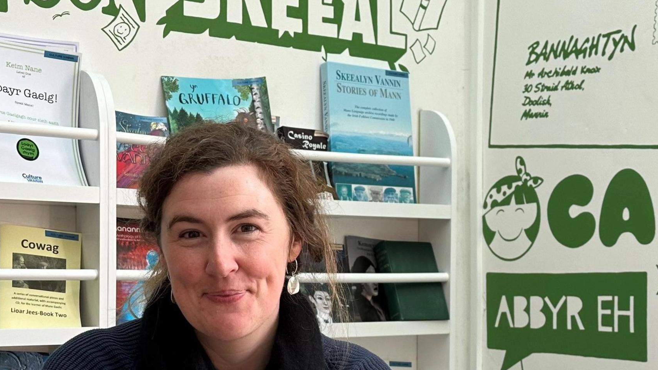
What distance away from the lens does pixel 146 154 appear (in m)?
2.47

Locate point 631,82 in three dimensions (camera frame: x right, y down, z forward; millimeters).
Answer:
(689, -233, 2471)

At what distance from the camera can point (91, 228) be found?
92.9 inches

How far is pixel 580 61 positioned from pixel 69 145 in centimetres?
120

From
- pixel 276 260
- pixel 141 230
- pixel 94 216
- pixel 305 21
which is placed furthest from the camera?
pixel 305 21

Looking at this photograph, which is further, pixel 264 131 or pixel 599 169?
pixel 599 169

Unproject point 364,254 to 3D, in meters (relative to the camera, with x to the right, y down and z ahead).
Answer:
(0.09, 0.18, 2.78)

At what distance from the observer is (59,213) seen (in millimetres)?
2420

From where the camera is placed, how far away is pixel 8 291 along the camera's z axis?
2.27m

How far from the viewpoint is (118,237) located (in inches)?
95.2

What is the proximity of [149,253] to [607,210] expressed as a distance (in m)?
1.06

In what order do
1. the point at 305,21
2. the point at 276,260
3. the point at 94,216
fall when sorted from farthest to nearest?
the point at 305,21, the point at 94,216, the point at 276,260

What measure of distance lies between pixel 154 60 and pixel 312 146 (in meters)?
0.43

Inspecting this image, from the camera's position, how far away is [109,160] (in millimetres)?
2316

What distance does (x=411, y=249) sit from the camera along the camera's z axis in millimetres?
2822

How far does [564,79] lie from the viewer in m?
2.65

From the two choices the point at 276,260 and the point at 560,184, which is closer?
the point at 276,260

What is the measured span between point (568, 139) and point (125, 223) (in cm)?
107

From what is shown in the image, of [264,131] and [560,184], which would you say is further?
[560,184]

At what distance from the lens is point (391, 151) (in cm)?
280

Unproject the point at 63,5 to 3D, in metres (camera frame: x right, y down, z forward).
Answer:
(-0.58, -0.39, 2.46)

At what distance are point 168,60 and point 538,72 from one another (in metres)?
0.91

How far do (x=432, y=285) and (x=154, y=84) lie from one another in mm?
877
